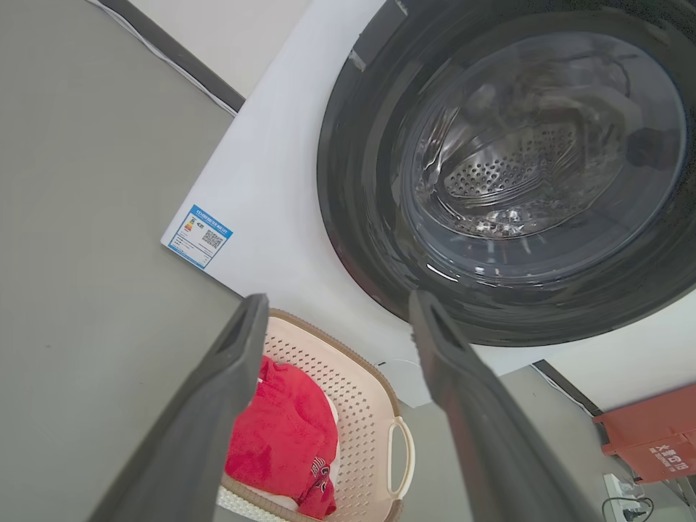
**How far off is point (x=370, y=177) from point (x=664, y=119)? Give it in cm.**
33.7

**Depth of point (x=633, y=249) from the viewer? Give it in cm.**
48.5

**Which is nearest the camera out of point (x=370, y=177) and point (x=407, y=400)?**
point (x=370, y=177)

